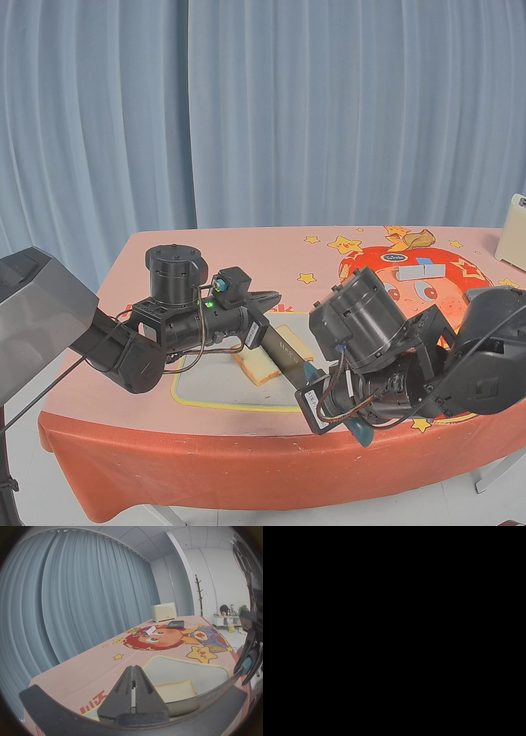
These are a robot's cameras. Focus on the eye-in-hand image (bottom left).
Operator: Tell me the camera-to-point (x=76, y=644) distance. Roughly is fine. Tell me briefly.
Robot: The range from the camera to point (x=76, y=644) is 70 cm.
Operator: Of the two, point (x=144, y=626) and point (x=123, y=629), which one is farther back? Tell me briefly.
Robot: Comparing how far point (x=144, y=626) and point (x=123, y=629) are from the camera, the farther is point (x=123, y=629).
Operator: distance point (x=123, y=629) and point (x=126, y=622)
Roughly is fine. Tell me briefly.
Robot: The Euclidean distance from point (x=123, y=629) to point (x=126, y=622) measures 16 cm.
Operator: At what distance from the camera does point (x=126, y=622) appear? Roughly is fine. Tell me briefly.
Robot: In this image, the depth of point (x=126, y=622) is roughly 131 cm.
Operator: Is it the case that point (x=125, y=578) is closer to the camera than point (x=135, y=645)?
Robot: no
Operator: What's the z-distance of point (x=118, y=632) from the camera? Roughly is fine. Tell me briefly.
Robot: In this image, the depth of point (x=118, y=632) is roughly 119 cm.
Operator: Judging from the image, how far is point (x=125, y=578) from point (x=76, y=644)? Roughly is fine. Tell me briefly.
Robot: distance from point (x=125, y=578) to point (x=76, y=644) is roughly 146 cm
